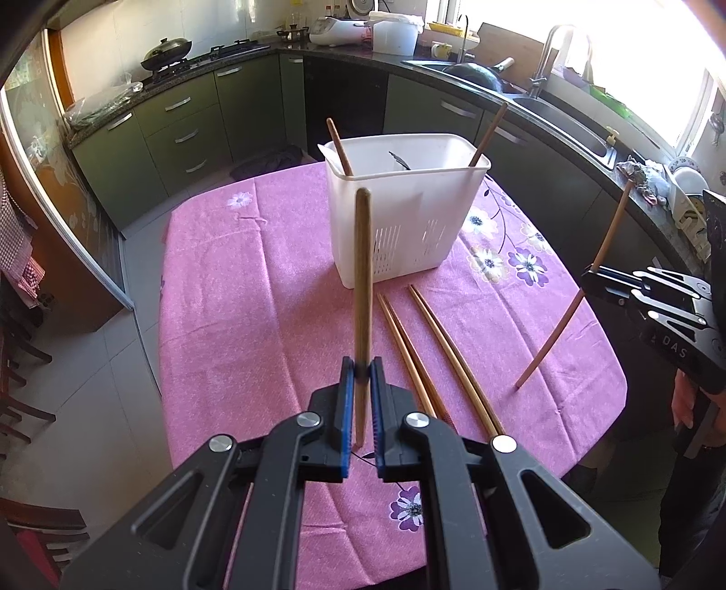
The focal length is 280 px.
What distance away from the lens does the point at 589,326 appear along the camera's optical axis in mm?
316

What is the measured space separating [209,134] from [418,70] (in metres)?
1.244

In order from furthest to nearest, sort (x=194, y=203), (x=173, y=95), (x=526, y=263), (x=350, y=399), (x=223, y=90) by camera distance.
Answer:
1. (x=223, y=90)
2. (x=173, y=95)
3. (x=194, y=203)
4. (x=526, y=263)
5. (x=350, y=399)

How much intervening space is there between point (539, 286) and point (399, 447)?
1.233 ft

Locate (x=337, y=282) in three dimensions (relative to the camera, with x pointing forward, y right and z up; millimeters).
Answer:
(332, -27, 19)

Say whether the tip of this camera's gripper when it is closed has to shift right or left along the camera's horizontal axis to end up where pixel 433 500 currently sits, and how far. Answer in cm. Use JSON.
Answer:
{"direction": "right", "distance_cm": 1.7}

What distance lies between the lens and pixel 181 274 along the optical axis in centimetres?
32.7

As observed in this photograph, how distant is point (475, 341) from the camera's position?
299mm

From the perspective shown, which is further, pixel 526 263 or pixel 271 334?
pixel 526 263

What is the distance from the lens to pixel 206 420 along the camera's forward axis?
237 millimetres

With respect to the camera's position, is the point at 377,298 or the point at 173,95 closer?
the point at 377,298

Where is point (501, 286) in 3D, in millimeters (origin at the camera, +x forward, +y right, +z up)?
(340, 190, 15)

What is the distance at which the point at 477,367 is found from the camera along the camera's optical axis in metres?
0.283

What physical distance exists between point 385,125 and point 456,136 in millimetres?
915

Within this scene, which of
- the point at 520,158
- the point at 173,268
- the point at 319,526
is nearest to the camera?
the point at 319,526

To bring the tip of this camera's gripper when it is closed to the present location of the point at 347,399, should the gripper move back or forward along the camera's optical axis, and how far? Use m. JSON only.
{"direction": "back", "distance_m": 0.037}

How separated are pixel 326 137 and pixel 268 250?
1287 mm

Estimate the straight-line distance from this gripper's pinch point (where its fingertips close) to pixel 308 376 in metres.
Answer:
0.156

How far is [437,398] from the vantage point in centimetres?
26.0

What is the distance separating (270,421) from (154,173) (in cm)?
168.2

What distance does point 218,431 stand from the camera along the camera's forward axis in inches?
9.16

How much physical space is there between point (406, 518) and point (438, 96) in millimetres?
1026

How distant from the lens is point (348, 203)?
8.26 inches

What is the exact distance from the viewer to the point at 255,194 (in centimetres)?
41.3

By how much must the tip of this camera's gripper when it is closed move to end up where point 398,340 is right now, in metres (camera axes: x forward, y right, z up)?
(0.163, 0.041, -0.010)

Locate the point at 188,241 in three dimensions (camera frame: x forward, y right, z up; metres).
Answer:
(0.358, -0.258, 0.085)
